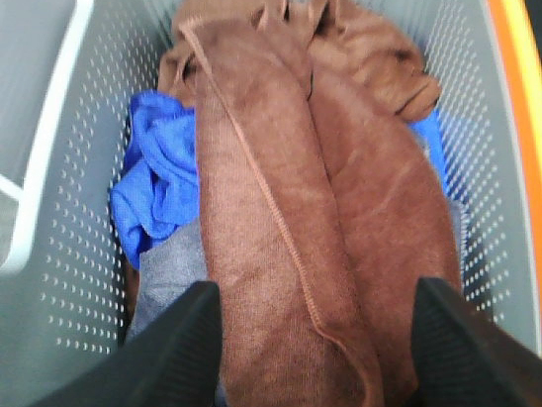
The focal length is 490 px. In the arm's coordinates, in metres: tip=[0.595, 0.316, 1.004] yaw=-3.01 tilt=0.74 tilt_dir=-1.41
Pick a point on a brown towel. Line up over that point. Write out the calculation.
Brown towel: at (323, 210)
Going straight down, the gripper lands at: (314, 349)
Offset right in the image ≈ 0.006 m
Offset up in the image ≈ 0.089 m
Image right, in the arm's axes = (cos(yaw), sin(yaw)) = (cos(-3.01), sin(-3.01)) = (-0.991, -0.131)
Image up, in the arm's axes = (-sin(yaw), cos(yaw)) = (0.131, -0.991)
Move = offset right × image right + offset up × image up = 0.006 × (-0.991, -0.131) + 0.089 × (0.131, -0.991) = (0.006, -0.089) m
Goal = tip + move = (0.595, 0.316) + (0.006, -0.089) = (0.601, 0.227) m
Length of the move = √(0.006² + (-0.089)²) = 0.089 m
Lined up to begin with (within 0.02 m)? 0.089 ≥ 0.02, so no
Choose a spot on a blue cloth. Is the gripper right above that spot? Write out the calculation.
Blue cloth: at (154, 198)
Going straight down, the gripper lands at: (314, 349)
Offset right in the image ≈ -0.114 m
Offset up in the image ≈ 0.104 m
Image right, in the arm's axes = (cos(yaw), sin(yaw)) = (cos(-3.01), sin(-3.01)) = (-0.991, -0.131)
Image up, in the arm's axes = (-sin(yaw), cos(yaw)) = (0.131, -0.991)
Move = offset right × image right + offset up × image up = -0.114 × (-0.991, -0.131) + 0.104 × (0.131, -0.991) = (0.127, -0.088) m
Goal = tip + move = (0.595, 0.316) + (0.127, -0.088) = (0.722, 0.228) m
Length of the move = √(0.127² + (-0.088)²) = 0.155 m
Lined up (within 0.02 m)? 0.155 ≥ 0.02, so no
